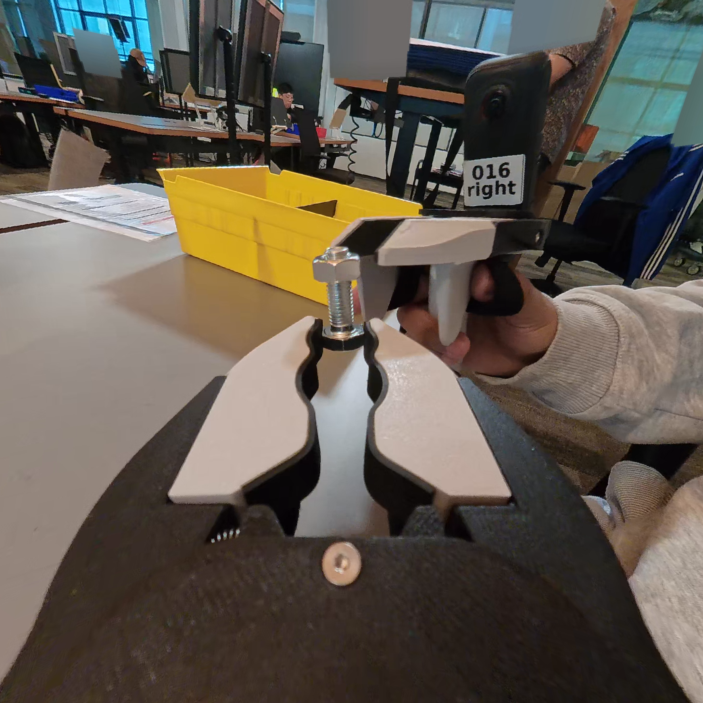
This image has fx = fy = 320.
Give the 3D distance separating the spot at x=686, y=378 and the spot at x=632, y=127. 673.2 centimetres
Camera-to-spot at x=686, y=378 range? 24.5 centimetres
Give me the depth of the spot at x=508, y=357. 24.9 centimetres
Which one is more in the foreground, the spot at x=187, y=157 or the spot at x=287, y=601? the spot at x=287, y=601
